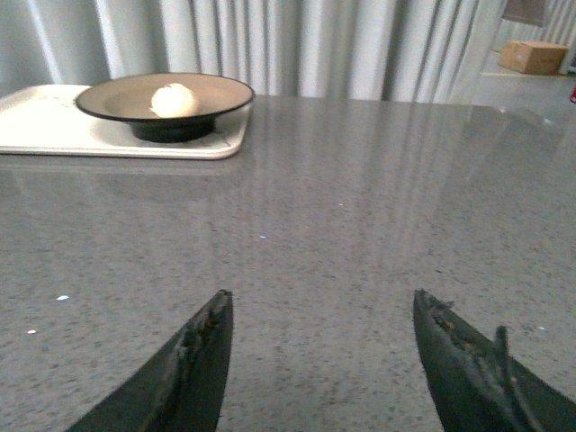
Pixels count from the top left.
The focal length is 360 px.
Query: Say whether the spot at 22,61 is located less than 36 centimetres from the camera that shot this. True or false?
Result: false
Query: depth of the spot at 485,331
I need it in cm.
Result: approx. 22.4 centimetres
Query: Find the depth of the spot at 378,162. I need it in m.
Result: approx. 0.443 metres
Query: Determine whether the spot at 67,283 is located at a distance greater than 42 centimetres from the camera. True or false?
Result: false
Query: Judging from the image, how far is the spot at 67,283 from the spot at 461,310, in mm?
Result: approx. 269 millimetres
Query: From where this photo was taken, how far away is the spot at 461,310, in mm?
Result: approx. 238 millimetres
